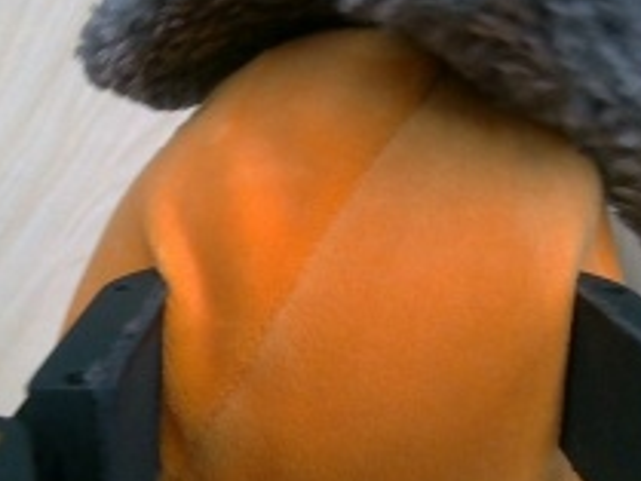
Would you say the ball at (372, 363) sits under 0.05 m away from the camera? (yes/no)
No

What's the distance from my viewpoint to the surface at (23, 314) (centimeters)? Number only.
24.2

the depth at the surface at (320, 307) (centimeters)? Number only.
7.9

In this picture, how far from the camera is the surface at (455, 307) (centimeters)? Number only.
8.2

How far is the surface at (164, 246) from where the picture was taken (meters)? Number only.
0.087

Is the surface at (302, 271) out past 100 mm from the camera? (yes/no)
No

